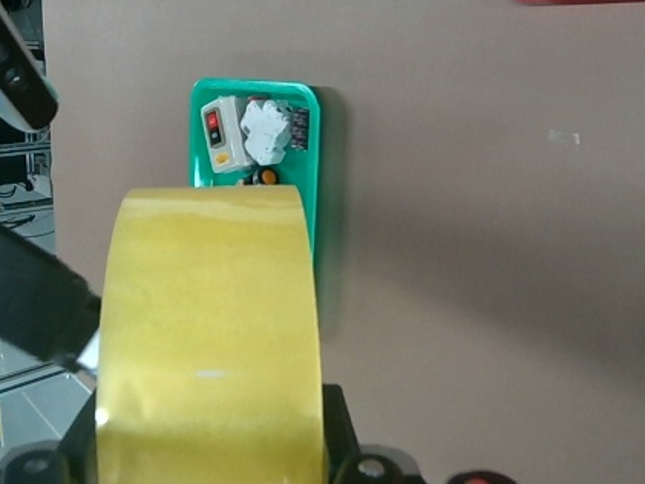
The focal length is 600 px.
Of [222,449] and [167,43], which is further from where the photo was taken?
[167,43]

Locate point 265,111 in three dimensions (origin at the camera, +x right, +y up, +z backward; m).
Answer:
(-0.073, 0.169, -0.752)

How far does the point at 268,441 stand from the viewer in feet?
0.443

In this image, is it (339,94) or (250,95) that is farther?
(250,95)

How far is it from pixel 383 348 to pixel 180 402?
0.624m

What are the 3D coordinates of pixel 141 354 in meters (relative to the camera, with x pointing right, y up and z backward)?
(-0.042, -0.026, -0.135)

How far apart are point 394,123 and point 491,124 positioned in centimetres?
11.5

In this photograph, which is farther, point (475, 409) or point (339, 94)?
point (339, 94)

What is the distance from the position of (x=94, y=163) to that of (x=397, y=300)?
29.96 inches

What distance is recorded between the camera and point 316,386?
0.450 ft

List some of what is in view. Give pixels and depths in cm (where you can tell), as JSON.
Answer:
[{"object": "green tray", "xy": [302, 170], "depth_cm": 76.0}, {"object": "yellow outer band", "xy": [209, 343]}]

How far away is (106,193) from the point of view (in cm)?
116.2

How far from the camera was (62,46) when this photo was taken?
1198mm

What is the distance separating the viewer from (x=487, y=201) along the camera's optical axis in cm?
61.3

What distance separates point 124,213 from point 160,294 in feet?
0.094

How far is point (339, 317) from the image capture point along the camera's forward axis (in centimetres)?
78.5

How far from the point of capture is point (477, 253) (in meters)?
0.633

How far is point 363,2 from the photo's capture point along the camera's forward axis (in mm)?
665
